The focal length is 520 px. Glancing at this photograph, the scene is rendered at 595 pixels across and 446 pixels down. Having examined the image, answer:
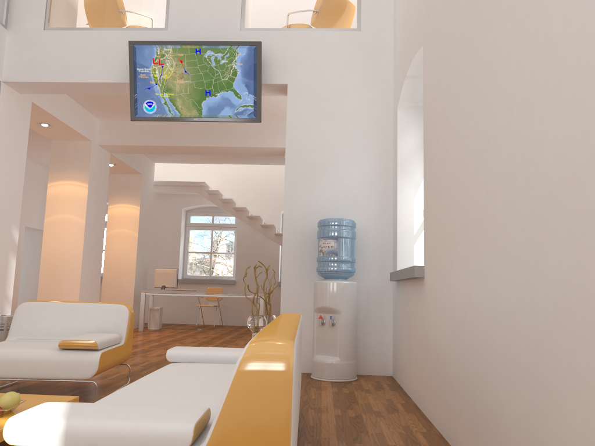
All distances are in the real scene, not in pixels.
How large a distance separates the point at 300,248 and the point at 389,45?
2.38 meters

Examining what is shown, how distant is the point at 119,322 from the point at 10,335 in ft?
2.73

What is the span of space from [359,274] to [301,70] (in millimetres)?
2252

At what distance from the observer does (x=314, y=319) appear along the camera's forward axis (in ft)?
15.9

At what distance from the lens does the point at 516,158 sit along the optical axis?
1.90 metres

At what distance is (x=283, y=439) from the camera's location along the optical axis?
54.2 inches

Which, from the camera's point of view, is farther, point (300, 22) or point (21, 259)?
point (21, 259)

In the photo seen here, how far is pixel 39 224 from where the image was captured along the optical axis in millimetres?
11287

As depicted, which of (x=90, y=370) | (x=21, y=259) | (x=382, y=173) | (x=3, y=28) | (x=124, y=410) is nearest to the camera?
(x=124, y=410)

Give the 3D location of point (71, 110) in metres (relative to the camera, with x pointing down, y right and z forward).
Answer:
(-1.58, -3.17, 7.24)

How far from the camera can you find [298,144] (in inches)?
213

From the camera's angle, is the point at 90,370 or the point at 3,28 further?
the point at 3,28

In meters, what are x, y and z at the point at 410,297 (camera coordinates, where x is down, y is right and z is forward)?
(0.59, 0.90, 4.11)

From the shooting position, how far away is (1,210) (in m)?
5.71

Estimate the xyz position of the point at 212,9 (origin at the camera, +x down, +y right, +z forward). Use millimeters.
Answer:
(-2352, -929, 5660)

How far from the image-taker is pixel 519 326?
1.84 metres

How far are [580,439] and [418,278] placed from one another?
2.42m

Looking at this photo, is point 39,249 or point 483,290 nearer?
point 483,290

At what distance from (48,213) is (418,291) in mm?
6155

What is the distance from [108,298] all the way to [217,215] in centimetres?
336

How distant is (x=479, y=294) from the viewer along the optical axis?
7.62ft

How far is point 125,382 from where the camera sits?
4.29 meters

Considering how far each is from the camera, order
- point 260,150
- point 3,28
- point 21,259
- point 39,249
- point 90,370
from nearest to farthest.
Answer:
1. point 90,370
2. point 3,28
3. point 260,150
4. point 21,259
5. point 39,249
